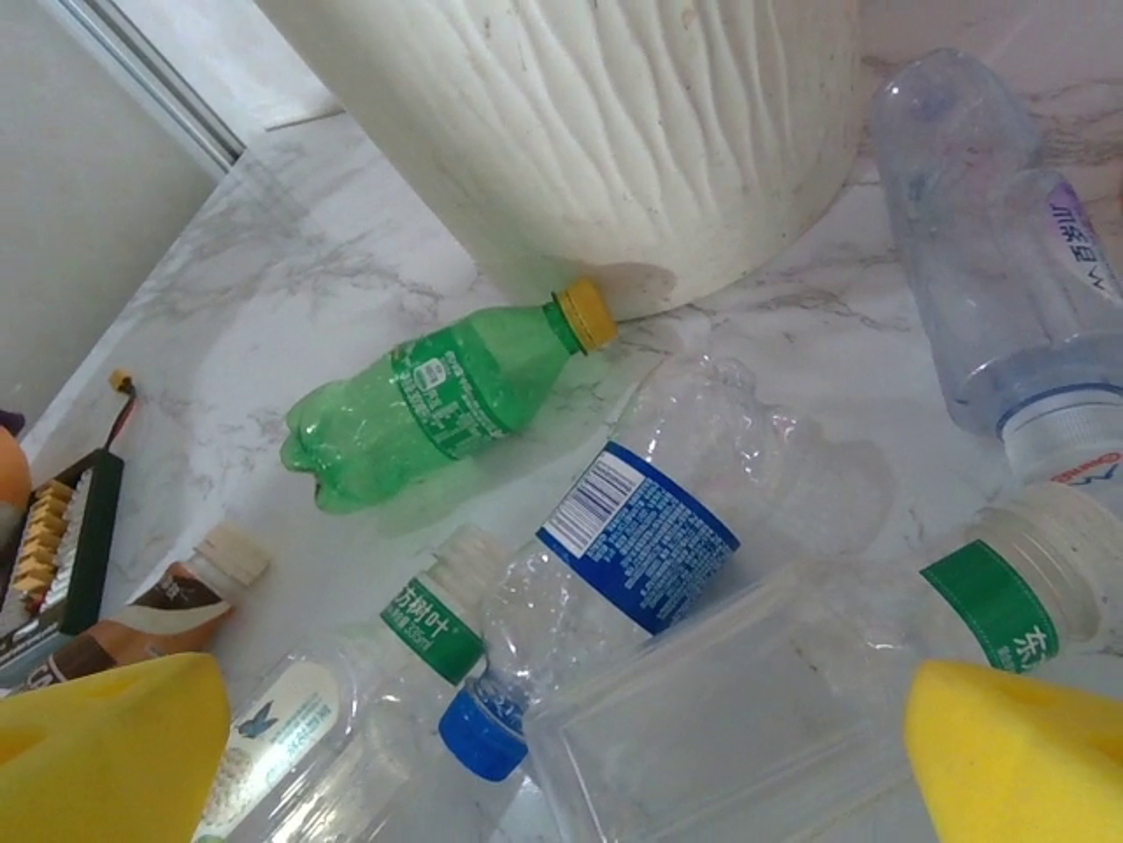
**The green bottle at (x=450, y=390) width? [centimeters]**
5.4 cm wide.

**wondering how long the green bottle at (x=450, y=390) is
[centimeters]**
Approximately 15.4 cm.

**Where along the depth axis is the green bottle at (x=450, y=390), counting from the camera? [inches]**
It's about 11.4 in away.

